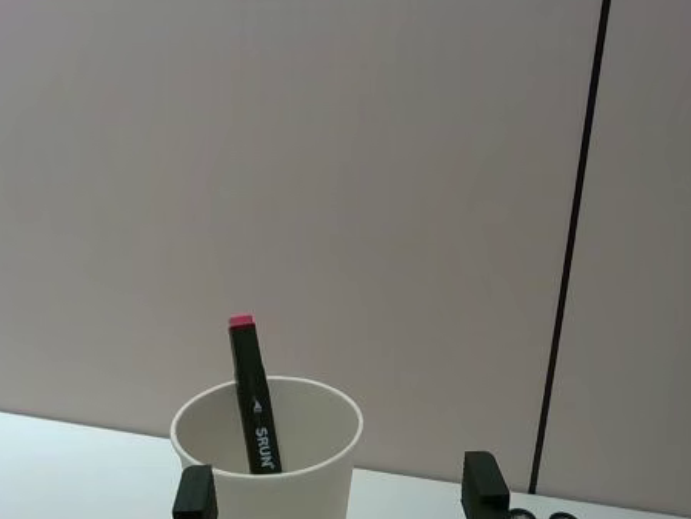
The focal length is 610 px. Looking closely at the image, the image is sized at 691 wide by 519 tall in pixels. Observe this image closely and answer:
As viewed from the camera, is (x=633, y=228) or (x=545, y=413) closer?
(x=633, y=228)

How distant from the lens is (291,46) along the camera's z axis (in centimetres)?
35.8

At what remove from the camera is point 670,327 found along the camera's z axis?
1.203 feet

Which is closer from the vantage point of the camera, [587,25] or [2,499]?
[587,25]

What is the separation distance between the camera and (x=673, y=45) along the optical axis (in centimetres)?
31.8

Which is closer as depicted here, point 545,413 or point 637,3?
point 637,3

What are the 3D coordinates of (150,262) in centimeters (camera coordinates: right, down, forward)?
(-13.9, 0.2, 42.7)

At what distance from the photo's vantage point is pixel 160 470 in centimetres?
42.6

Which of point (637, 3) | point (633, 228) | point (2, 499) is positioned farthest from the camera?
point (2, 499)

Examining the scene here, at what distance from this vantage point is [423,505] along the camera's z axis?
1.305ft

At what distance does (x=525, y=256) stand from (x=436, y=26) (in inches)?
5.58

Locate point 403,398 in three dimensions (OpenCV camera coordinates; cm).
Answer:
(4.1, 9.7, 42.2)

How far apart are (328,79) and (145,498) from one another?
0.299 metres

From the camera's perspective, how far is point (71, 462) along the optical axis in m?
0.431

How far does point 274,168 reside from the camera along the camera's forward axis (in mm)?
385

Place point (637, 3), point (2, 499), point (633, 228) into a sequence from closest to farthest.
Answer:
point (637, 3), point (633, 228), point (2, 499)

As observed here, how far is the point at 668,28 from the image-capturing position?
1.036ft

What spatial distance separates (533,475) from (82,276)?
355 mm

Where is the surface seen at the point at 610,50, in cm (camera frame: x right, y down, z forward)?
(13.7, -10.8, 32.5)

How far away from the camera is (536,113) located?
0.343m

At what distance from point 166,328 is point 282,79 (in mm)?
200

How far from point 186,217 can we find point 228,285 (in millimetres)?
54

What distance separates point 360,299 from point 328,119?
0.118 meters
